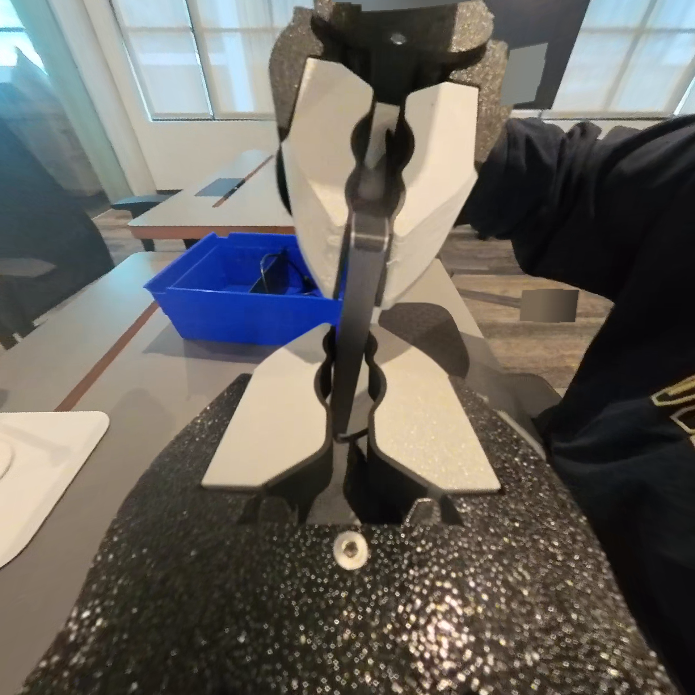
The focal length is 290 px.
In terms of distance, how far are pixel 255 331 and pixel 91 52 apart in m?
4.331

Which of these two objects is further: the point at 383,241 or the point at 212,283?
the point at 212,283

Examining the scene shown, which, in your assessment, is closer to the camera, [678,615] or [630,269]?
[678,615]

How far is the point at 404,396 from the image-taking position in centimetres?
8.7

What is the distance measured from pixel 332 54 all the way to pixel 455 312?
472 mm

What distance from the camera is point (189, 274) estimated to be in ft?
1.608

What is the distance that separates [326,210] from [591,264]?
1.122ft

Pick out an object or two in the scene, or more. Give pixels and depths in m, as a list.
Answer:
- slim dark usb hub (351, 361): 0.110 m
- blue bin (240, 316): 0.421 m
- dark sleeve (586, 210): 0.284 m
- grey desk (86, 338): 0.479 m

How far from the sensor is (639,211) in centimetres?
25.8

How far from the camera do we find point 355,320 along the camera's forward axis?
0.099m

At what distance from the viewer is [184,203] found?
839mm

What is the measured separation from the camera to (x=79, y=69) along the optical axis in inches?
109.83

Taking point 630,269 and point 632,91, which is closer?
point 630,269

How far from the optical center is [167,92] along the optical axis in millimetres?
3165

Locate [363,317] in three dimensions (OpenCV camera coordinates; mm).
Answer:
(5, -10, 98)

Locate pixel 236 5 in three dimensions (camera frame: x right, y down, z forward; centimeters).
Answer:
(-105.5, -324.2, 276.2)

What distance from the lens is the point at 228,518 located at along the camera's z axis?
0.058 m

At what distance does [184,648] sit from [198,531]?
1.8cm
